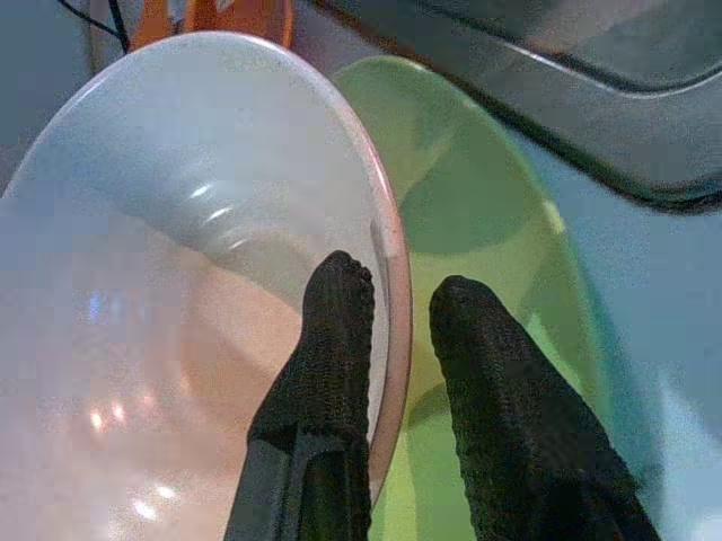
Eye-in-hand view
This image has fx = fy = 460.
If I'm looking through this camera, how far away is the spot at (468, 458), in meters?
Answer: roughly 0.076 m
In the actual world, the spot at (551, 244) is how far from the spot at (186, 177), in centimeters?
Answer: roughly 12.5 cm
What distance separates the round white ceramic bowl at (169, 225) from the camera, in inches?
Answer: roughly 6.8 in
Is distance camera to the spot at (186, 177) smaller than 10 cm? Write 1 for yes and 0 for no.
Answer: 0
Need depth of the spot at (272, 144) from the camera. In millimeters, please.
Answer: roughly 144 mm
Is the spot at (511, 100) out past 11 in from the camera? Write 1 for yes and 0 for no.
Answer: 0
